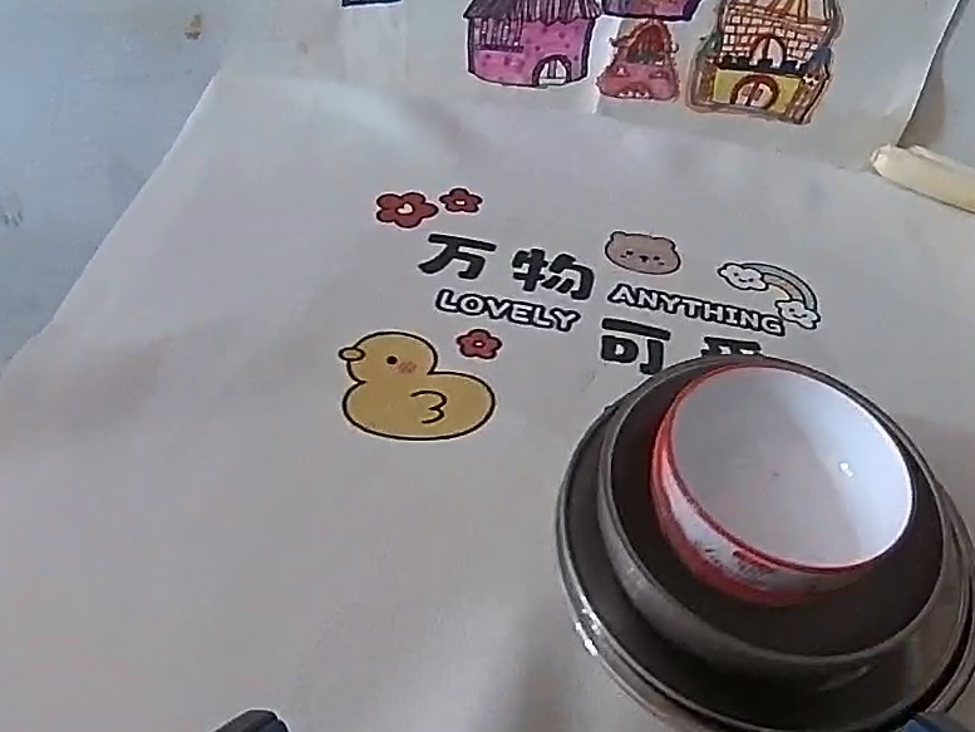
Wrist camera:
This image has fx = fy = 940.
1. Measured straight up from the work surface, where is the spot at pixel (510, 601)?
0.0 centimetres
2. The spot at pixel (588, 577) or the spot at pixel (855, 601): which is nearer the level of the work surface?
The spot at pixel (588, 577)
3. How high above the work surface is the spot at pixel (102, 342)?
0.0 centimetres
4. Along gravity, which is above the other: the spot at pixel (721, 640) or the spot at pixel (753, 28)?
The spot at pixel (753, 28)
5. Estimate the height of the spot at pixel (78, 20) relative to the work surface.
3.6 centimetres
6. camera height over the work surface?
29.0 centimetres
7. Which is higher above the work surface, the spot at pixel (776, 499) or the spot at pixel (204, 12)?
The spot at pixel (776, 499)
